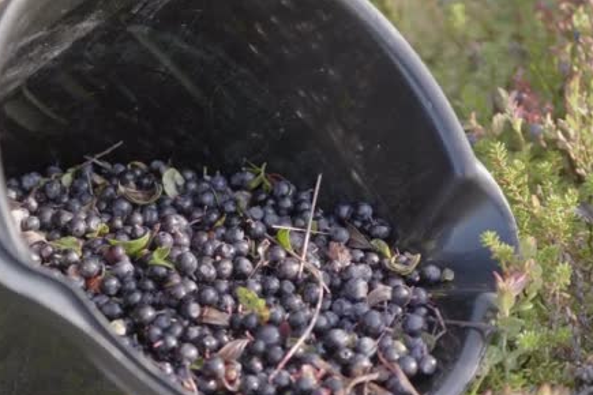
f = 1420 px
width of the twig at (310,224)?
0.002 m
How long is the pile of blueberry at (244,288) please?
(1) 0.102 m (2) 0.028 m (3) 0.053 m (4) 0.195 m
(4)
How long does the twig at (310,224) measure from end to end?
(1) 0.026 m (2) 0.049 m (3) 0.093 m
(2)
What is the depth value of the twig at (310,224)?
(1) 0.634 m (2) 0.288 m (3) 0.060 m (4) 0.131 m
(1)
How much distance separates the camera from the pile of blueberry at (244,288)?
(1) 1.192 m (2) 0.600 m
(2)
